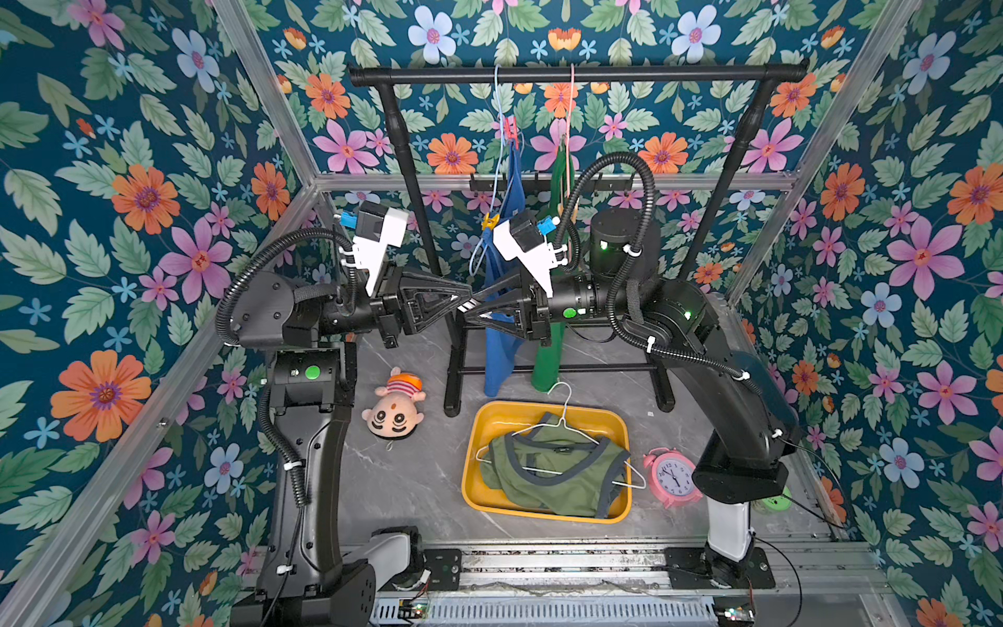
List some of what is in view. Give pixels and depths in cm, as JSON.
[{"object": "pink clothespin on blue top", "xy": [511, 123], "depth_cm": 85.4}]
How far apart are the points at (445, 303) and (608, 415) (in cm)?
57.3
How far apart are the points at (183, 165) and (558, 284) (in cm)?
66.3
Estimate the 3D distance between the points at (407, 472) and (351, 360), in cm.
53.0
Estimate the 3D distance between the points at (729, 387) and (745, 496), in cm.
16.1
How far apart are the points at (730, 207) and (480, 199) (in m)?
0.667
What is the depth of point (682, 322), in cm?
39.8
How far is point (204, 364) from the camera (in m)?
0.619
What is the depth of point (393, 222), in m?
0.383
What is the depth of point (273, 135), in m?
0.833
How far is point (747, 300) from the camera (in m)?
1.207
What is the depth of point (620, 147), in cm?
90.1
